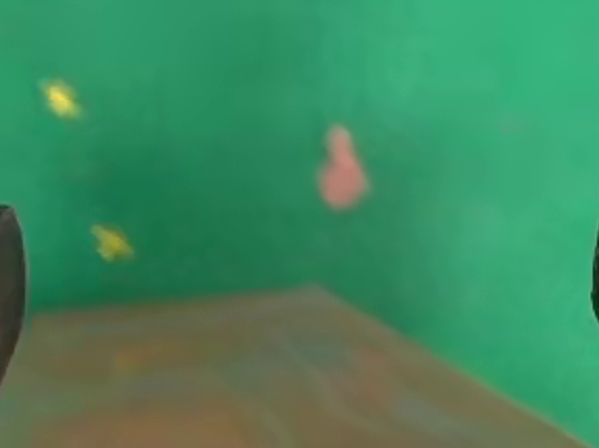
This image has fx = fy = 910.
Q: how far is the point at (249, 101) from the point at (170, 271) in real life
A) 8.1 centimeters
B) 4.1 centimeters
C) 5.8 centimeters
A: A
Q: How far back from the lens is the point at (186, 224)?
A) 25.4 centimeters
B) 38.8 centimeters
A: B
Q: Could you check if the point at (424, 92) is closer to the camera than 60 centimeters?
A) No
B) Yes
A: B
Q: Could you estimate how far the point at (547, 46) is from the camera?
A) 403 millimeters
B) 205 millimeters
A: A
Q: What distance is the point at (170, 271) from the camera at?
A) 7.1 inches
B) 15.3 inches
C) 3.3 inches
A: B
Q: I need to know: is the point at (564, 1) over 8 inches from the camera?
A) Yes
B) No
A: A
